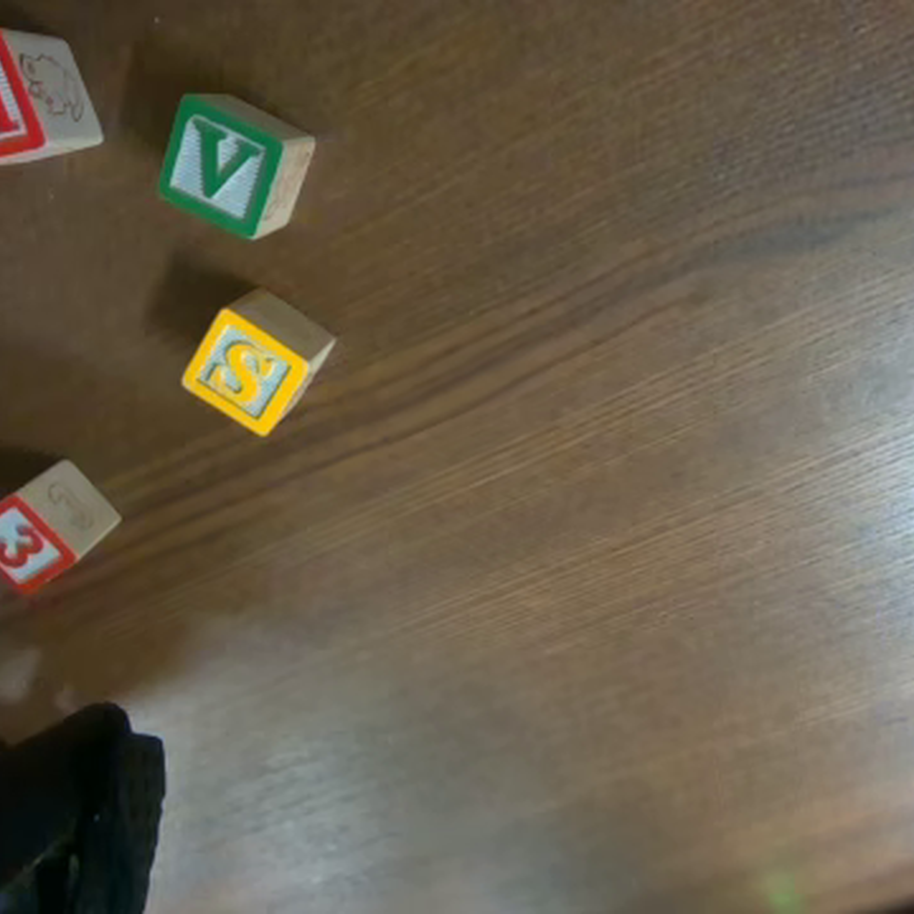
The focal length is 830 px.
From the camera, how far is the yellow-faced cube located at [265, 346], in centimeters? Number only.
24.8

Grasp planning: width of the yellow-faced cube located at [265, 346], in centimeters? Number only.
3.2

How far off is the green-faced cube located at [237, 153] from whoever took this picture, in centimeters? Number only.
22.5

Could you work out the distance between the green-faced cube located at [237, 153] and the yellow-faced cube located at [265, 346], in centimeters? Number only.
5.5

